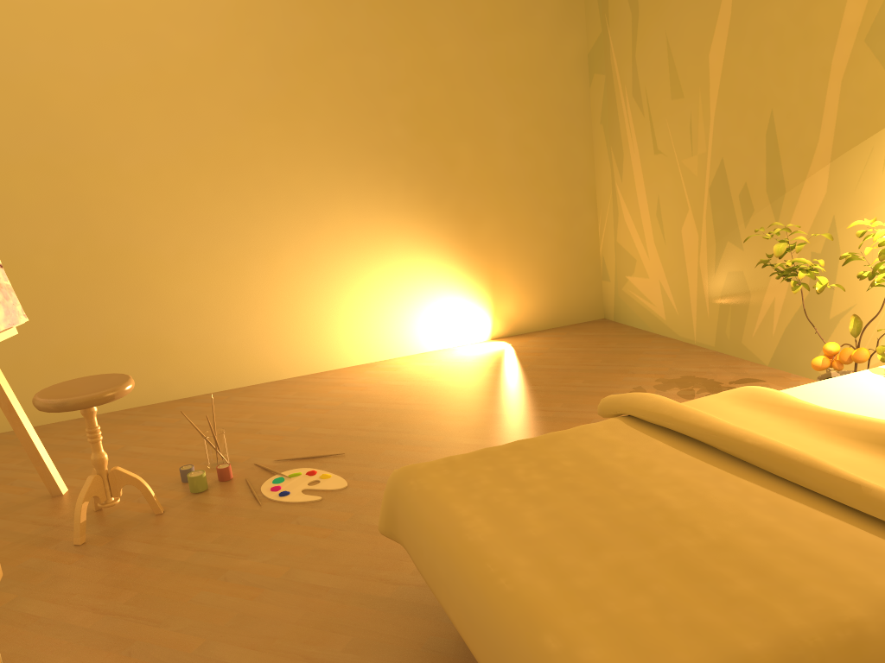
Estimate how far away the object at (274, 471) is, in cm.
328.8
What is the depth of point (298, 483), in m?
3.100
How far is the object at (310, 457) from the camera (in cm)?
340.3
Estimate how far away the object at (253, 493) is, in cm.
310.3
